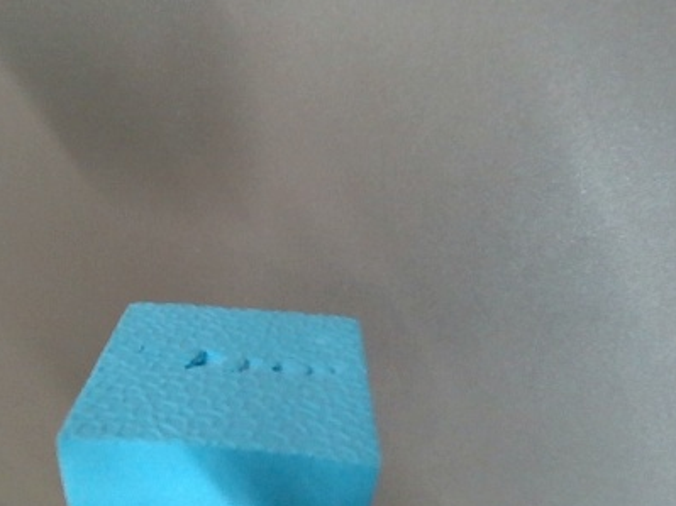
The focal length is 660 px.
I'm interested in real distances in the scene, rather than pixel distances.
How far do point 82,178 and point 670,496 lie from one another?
0.313 metres

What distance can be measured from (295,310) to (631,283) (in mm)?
138

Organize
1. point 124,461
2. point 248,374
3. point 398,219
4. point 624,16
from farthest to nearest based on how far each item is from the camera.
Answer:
1. point 398,219
2. point 624,16
3. point 248,374
4. point 124,461

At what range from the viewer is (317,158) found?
0.848ft

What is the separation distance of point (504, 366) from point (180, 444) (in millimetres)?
213

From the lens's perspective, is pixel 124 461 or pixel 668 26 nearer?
pixel 124 461

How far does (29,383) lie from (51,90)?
15.5 cm

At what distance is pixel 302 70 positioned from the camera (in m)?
0.244

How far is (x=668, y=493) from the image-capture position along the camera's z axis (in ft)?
1.078

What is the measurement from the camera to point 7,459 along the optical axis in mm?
346

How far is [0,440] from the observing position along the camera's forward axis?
1.115 ft

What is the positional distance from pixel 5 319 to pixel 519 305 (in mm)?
237

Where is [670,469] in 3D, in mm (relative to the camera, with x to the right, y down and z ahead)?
(156, 103, 322)

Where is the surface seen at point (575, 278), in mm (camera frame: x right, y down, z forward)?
(95, 11, 278)

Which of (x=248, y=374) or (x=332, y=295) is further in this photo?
(x=332, y=295)

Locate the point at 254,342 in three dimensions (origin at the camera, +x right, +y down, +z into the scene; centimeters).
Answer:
(-2.0, 2.1, 15.2)

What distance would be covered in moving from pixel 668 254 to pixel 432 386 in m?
0.110

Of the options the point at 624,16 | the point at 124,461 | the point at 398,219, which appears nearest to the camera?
the point at 124,461

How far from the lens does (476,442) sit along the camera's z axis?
320mm

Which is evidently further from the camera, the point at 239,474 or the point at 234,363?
the point at 234,363

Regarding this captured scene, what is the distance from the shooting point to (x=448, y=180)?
10.26 inches

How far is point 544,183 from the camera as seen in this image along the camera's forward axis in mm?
259

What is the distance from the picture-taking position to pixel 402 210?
0.875 ft
